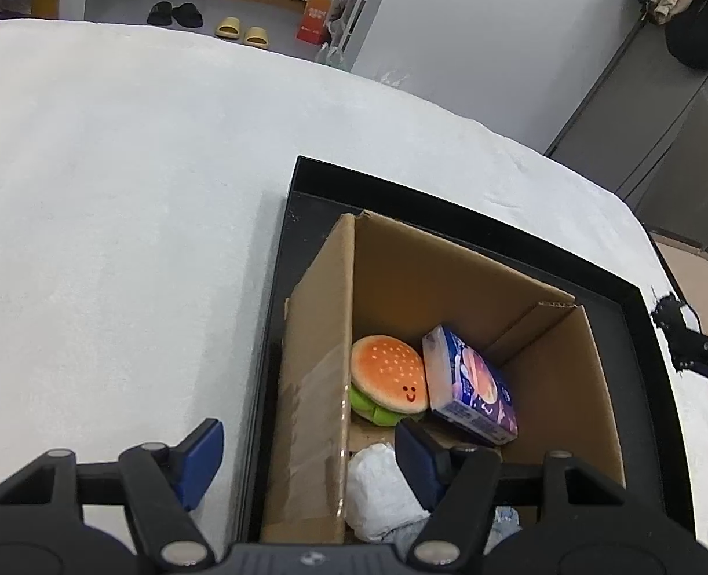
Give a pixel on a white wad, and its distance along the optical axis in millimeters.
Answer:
(378, 487), 171 millimeters

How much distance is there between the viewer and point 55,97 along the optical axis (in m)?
0.32

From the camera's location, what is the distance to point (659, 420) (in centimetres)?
33.2

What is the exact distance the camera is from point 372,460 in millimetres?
180

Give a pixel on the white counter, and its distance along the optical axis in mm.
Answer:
[55, 198], 247 mm

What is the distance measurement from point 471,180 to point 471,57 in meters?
1.12

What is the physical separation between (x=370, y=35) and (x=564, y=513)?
4.877 ft

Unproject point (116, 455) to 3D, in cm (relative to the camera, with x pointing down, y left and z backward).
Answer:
(7.8, 11.1, -17.0)

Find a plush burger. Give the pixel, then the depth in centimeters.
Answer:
[389,372], 20.5 centimeters

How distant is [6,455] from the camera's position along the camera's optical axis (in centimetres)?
14.3

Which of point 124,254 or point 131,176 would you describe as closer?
point 124,254

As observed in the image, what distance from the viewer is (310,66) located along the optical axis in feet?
1.75

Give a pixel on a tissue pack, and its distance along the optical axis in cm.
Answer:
(467,387), 20.6 cm

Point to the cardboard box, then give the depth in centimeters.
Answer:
[431,297], 21.8 centimeters

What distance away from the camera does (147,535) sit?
0.187 ft

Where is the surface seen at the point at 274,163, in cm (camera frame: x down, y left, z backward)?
(-10.8, 6.7, -35.8)

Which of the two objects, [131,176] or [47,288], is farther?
[131,176]

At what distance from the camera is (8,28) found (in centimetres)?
38.4

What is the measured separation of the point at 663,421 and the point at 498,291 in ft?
0.93

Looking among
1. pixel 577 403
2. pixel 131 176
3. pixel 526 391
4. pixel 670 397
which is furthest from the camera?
pixel 670 397

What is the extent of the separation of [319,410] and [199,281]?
146 millimetres

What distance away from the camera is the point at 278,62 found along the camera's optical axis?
510mm
